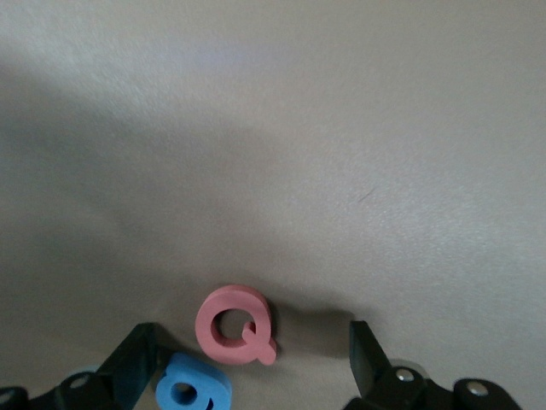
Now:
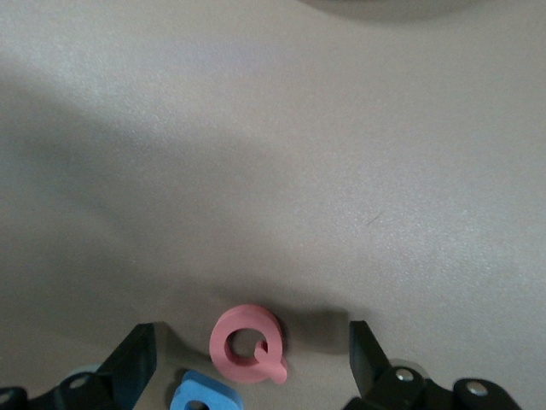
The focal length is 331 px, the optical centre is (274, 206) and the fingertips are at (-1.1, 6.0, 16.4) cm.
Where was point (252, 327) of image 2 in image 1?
[239, 307]
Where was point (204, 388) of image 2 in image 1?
[191, 370]
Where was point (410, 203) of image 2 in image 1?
[404, 179]
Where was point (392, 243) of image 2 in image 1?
[385, 220]
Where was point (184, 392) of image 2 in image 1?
[170, 374]
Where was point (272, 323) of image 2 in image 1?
[261, 304]
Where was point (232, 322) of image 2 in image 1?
[219, 302]
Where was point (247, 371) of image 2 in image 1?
[235, 353]
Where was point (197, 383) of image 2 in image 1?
[184, 365]
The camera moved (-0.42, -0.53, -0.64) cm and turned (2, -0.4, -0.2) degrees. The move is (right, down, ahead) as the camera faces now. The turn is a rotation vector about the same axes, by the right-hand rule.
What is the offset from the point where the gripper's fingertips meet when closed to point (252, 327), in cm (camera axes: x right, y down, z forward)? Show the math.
In image 1: (239, 307)
Lens distortion: small
Without the rotation = (239, 307) rotated by (-2, 0.4, 0.2) degrees = (241, 320)
Parallax in x = 241 − 252 = -11 px
Pixels from centre = 241 − 274 = -33 px
Depth = (focal length × move right − pixels from centre × move ahead) / parallax = (331 × (-0.42) − (-33) × (-0.64)) / (-11) = (-139.02 − 21.12) / (-11) = -160.14 / (-11) = 14.6 cm
Right of the camera = (x − centre x) × depth / focal length = (252 − 274) × 14.6 / 331 = -1.0 cm
Down from the camera = (y − centre y) × depth / focal length = (327 − 206) × 14.6 / 331 = 5.3 cm
From the fingertips = (right, down, depth) − fingertips = (-1.0, 5.3, 14.6) − (-1.1, 6.0, 16.4) = (0.1, -0.7, -1.8) cm
Between the fingers? yes
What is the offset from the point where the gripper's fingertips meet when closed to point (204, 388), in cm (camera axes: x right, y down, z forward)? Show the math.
In image 1: (191, 370)
Lens distortion: small
Without the rotation = (191, 370) rotated by (-2, 0.4, 0.2) degrees = (191, 384)
Parallax in x = 191 − 204 = -13 px
Pixels from centre = 191 − 274 = -83 px
Depth = (focal length × move right − pixels from centre × move ahead) / parallax = (331 × (-0.42) − (-83) × (-0.64)) / (-13) = (-139.02 − 53.12) / (-13) = -192.14 / (-13) = 14.8 cm
Right of the camera = (x − centre x) × depth / focal length = (204 − 274) × 14.8 / 331 = -3.1 cm
Down from the camera = (y − centre y) × depth / focal length = (388 − 206) × 14.8 / 331 = 8.1 cm
From the fingertips = (right, down, depth) − fingertips = (-3.1, 8.1, 14.8) − (-1.1, 6.0, 16.4) = (-2.0, 2.1, -1.6) cm
Between the fingers? no
